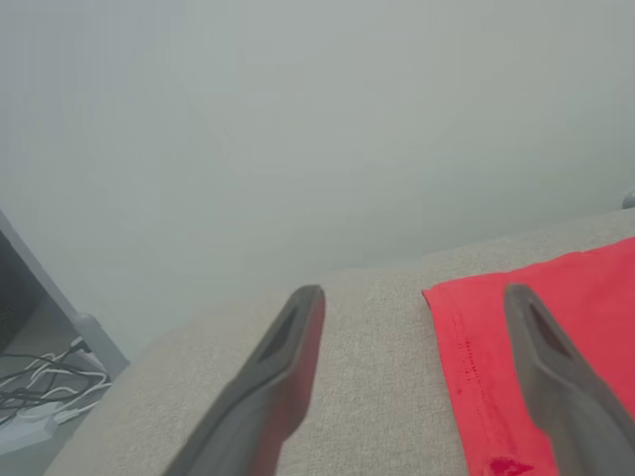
From where the picture was taken, the point at x=624, y=362 is about 193 mm away.
The camera sees the point at x=257, y=15 at a depth of 594 mm.
In the comparison between the point at x=272, y=38 and the point at x=127, y=289, the closer to the camera is the point at x=272, y=38.
The camera is separated from the point at x=379, y=463 by 211 mm.
The range from the camera to the point at x=471, y=171 is 613 mm.
The estimated depth of the point at x=250, y=169 from the camera is 686 mm.
Taking depth into account, the point at x=272, y=38 and the point at x=250, y=169 are 179 mm apart.
